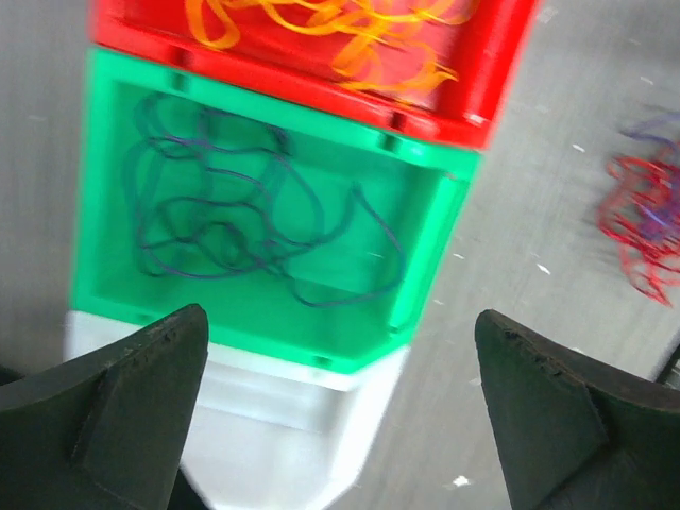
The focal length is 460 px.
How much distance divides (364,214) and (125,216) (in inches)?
5.23

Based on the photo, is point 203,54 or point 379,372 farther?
point 379,372

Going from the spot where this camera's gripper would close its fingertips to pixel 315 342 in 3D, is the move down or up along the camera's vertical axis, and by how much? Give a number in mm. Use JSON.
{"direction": "down", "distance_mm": 26}

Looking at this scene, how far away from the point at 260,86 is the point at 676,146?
248 mm

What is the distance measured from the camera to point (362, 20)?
0.22m

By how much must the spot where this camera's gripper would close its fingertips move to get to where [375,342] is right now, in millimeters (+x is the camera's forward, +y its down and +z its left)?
(103, 29, -20)

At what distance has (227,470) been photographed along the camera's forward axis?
0.964 feet

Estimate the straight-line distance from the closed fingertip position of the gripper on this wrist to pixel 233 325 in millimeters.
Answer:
97

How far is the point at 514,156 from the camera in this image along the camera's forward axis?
10.70 inches

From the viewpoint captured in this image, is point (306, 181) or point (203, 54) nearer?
point (203, 54)

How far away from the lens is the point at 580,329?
0.32 meters

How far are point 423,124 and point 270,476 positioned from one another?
239 millimetres

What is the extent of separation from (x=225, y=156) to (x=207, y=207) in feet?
0.11

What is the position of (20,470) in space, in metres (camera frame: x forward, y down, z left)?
(0.065, 0.030, 0.045)

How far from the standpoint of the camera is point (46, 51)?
250 mm

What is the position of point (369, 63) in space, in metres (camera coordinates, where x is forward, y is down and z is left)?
(0.244, -0.102, -0.016)

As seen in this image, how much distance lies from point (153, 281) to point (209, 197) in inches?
2.42

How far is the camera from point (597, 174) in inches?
10.86

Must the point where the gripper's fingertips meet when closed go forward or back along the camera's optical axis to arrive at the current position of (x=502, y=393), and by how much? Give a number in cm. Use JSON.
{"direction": "back", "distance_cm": 2.7}

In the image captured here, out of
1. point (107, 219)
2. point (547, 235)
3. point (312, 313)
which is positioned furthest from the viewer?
point (547, 235)

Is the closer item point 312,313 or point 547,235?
point 312,313

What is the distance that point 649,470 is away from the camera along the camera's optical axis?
0.06 m

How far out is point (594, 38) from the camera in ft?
0.81

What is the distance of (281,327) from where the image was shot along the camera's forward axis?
240 mm

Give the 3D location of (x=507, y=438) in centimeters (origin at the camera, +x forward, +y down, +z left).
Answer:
(11.7, 4.7, -4.3)

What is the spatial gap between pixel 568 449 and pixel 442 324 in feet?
0.76

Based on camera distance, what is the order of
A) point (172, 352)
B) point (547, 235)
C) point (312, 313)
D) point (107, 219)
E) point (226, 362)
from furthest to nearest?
point (547, 235) → point (312, 313) → point (226, 362) → point (107, 219) → point (172, 352)
